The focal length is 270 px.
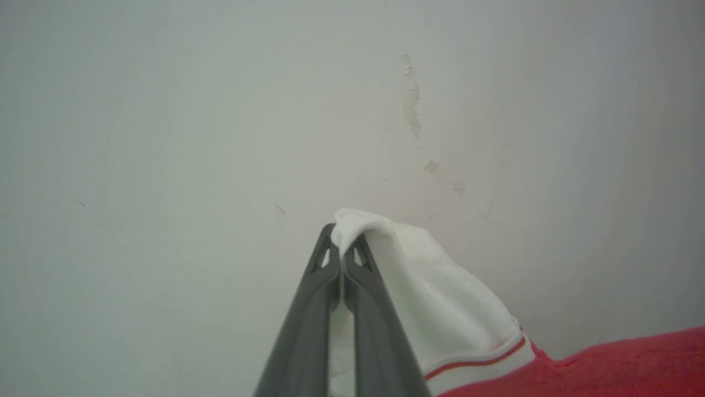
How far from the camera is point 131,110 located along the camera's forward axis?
234 mm

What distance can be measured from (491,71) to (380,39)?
0.114m

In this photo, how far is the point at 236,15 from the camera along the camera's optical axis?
235 millimetres

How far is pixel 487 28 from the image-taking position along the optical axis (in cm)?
25.7

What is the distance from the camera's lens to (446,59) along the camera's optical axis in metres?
0.261

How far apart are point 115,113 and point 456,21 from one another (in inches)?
12.70

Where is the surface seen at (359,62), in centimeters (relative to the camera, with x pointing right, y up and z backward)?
(0.8, 12.0, -25.3)

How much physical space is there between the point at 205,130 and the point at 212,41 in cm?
7.9

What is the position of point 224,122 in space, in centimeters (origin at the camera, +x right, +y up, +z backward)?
(-11.5, 6.2, -24.7)

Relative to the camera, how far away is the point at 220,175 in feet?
0.834

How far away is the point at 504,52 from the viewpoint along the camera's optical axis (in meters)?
0.262

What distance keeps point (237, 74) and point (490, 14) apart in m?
0.246

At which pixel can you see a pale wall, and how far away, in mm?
[220, 110], 246 mm

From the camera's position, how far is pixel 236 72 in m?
0.242

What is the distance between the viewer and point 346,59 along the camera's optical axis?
251mm
